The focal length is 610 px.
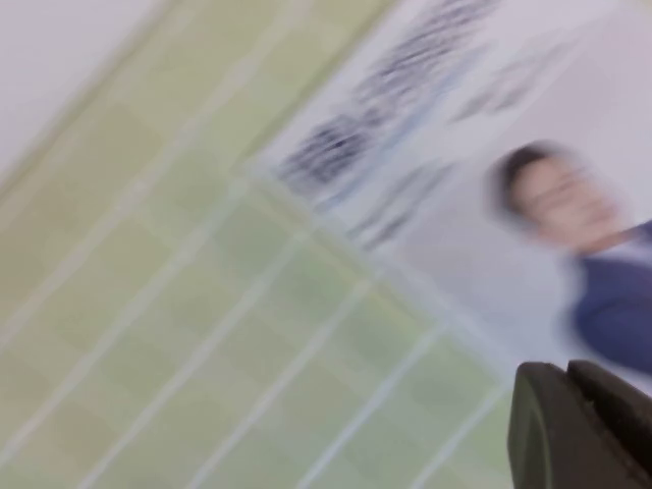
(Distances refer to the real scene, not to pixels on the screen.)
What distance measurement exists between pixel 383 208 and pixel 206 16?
16.5cm

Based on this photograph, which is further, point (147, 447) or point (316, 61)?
point (316, 61)

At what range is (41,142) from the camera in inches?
14.49

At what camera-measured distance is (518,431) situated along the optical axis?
11.4 centimetres

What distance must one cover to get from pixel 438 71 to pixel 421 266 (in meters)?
0.124

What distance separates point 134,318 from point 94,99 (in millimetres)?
138

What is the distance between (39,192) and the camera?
371 mm

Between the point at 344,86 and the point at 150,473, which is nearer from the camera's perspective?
the point at 150,473

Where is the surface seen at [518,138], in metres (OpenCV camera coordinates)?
(0.118, -0.069, 0.374)

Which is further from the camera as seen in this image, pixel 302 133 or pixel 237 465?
pixel 302 133

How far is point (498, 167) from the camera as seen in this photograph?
1.215 feet

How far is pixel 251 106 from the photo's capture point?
381 mm

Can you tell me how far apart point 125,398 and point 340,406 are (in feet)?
0.400

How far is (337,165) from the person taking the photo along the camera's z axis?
0.372 meters

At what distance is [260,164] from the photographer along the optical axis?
0.373 meters

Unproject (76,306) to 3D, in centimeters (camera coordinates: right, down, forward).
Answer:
(-14.3, 3.1, 36.0)

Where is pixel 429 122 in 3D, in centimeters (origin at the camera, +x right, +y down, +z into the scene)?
(6.6, -8.0, 37.7)

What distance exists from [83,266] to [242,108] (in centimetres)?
13.5

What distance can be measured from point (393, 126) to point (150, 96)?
151mm

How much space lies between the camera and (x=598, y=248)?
359 mm

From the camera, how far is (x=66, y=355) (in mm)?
356
